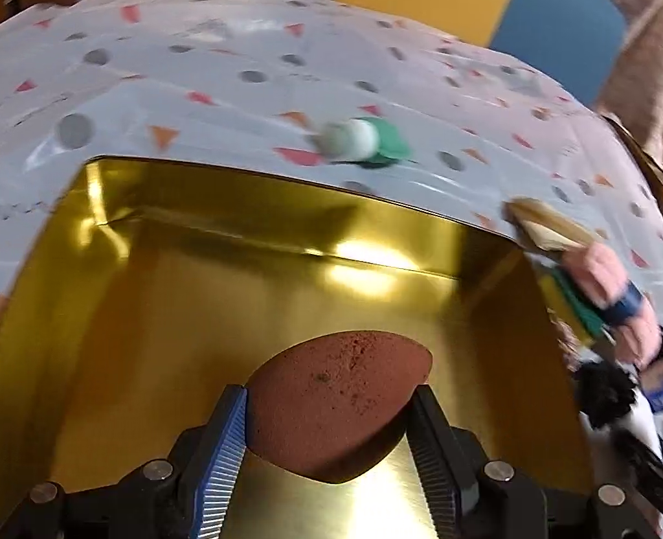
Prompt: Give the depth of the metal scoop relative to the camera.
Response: not in view

Prompt: Can you see a brown egg-shaped sponge? Return a boolean.
Response: true

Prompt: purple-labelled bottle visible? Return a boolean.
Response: false

